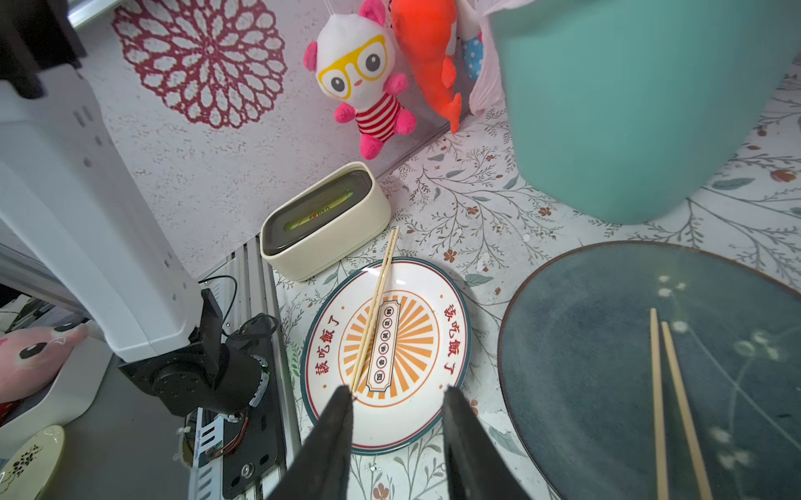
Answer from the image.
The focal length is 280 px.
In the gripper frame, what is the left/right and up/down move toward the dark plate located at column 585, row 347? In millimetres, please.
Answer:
160 mm to the right / 92 mm down
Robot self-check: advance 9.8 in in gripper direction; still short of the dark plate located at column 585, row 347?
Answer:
no
